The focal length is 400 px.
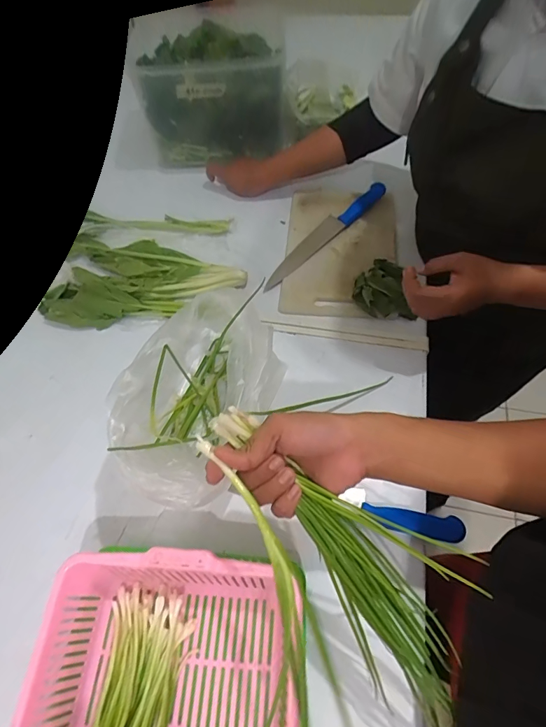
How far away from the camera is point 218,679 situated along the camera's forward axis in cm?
42.1

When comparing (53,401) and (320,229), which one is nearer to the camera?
(53,401)

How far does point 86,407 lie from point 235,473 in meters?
0.390

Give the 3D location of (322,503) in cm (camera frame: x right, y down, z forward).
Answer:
(4.2, 12.0, 34.6)

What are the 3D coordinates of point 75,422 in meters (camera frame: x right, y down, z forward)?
(-0.303, 0.090, 0.618)

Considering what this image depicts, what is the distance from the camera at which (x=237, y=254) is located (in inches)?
29.92

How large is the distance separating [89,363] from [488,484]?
580mm

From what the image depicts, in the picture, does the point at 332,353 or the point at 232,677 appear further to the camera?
the point at 332,353

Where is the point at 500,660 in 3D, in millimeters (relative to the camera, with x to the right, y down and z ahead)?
(162, 212, 287)

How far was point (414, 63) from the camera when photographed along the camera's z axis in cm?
64.7

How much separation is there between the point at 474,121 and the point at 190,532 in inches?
23.21

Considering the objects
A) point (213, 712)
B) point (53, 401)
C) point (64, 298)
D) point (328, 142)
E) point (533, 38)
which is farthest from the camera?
point (328, 142)

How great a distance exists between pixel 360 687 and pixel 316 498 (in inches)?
9.47

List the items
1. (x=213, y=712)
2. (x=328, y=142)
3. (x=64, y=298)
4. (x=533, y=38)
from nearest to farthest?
(x=213, y=712), (x=533, y=38), (x=64, y=298), (x=328, y=142)

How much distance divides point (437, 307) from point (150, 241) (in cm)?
53.5

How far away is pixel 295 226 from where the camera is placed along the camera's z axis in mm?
775

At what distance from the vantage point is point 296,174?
80.0 centimetres

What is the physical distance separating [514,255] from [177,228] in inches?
23.21

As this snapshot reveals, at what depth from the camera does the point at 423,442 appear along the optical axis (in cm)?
33.4

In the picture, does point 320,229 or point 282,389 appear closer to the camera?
point 282,389

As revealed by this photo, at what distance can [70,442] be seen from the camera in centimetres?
60.9

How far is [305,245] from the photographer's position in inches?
29.73

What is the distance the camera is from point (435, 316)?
21.20 inches
